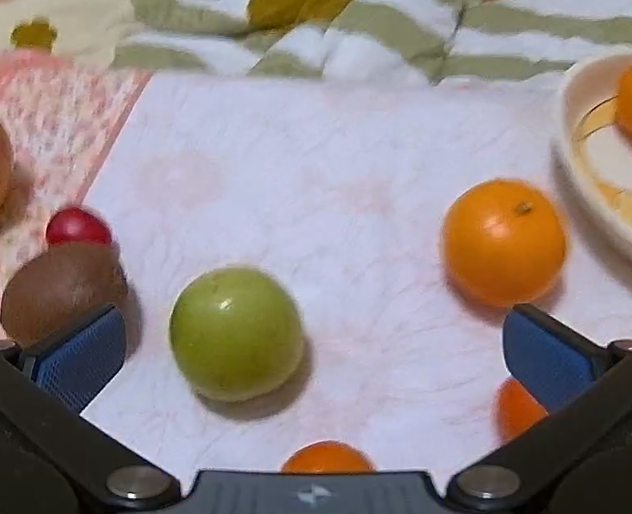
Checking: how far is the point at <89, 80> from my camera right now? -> 38.2 cm
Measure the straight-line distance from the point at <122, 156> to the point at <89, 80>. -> 8.8 cm
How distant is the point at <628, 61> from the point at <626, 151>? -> 6.9 cm
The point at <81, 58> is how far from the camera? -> 71.0 cm
